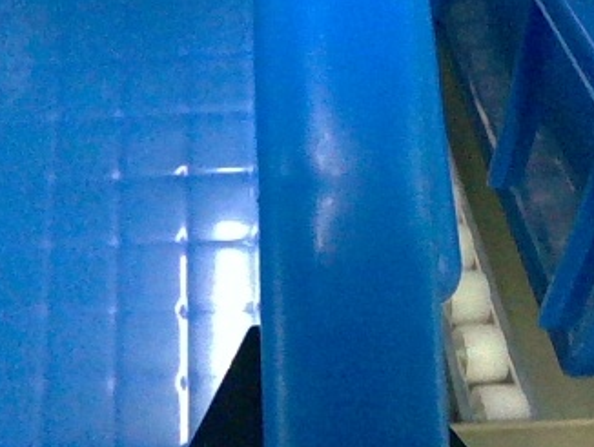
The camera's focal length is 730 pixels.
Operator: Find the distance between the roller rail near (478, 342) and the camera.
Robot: 37.2 centimetres.
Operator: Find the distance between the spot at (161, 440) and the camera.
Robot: 22.1 centimetres.
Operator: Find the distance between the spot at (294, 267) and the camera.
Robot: 6.6 centimetres.
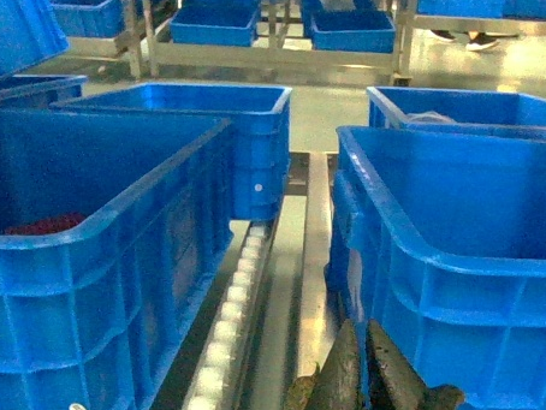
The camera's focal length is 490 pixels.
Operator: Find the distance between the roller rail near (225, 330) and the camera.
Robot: 46.8 centimetres.
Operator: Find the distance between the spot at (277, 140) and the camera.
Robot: 72.3 centimetres.
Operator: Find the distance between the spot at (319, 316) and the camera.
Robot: 48.7 centimetres.
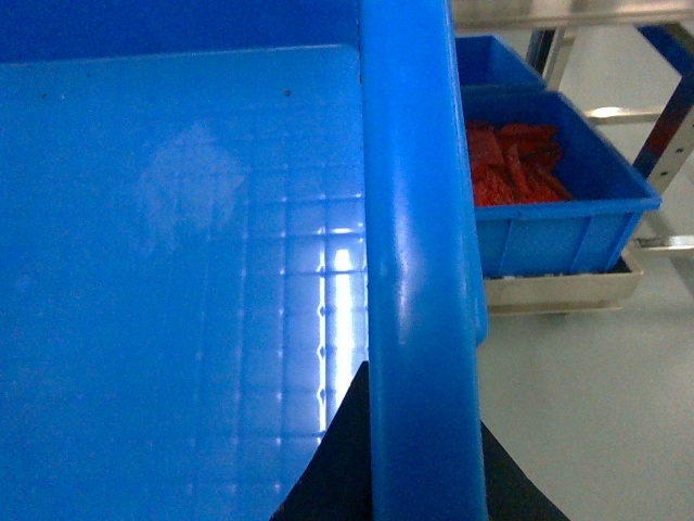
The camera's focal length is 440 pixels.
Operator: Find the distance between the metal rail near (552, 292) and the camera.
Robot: 85.7 centimetres.
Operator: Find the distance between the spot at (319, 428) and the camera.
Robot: 21.3 centimetres.
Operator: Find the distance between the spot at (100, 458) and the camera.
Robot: 21.4 centimetres.
